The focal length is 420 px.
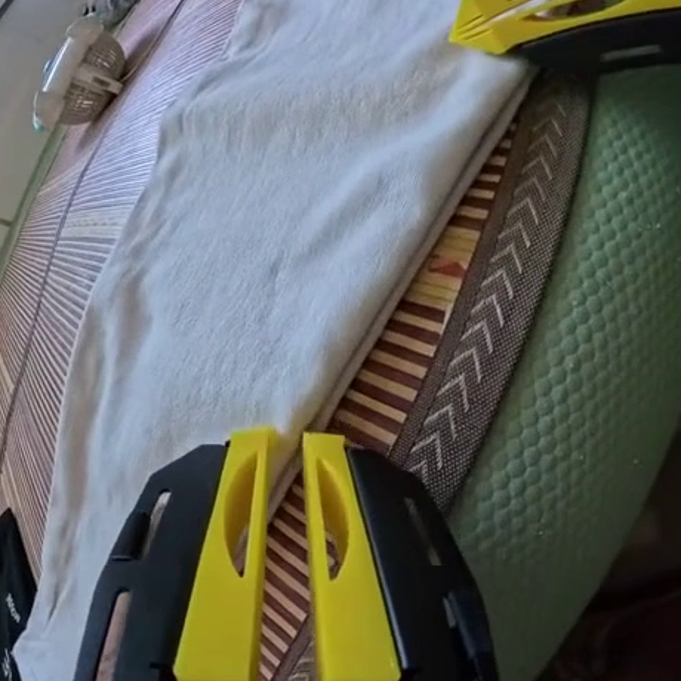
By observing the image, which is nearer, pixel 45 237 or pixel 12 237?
pixel 45 237

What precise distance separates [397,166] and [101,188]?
1.861 ft

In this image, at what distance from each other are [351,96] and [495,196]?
0.419 feet

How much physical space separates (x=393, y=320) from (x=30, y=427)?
648 mm

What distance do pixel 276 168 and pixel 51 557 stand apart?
434 mm

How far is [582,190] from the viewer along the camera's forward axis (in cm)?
20.6

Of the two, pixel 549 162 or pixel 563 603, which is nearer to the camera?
pixel 563 603

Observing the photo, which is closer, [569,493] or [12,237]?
[569,493]

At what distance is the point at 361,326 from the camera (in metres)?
0.23

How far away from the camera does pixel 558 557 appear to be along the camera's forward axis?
181mm

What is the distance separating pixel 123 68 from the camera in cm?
93.1

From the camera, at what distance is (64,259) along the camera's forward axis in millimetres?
628

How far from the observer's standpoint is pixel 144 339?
32.5 cm

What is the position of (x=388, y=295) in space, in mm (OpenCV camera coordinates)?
(26, -25, 233)

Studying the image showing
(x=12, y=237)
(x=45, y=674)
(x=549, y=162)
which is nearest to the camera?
(x=549, y=162)

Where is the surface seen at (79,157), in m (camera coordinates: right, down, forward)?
(-0.626, -0.497, 0.890)

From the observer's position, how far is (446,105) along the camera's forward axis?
0.24m

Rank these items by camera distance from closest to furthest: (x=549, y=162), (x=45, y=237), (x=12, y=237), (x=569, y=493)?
(x=569, y=493) → (x=549, y=162) → (x=45, y=237) → (x=12, y=237)

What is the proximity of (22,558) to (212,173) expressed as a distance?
2.024 feet

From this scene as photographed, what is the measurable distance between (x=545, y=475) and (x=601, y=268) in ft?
0.35

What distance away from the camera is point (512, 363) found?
197 mm

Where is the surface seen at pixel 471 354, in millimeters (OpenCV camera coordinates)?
(66, 5, 208)

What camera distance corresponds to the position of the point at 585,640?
433 millimetres
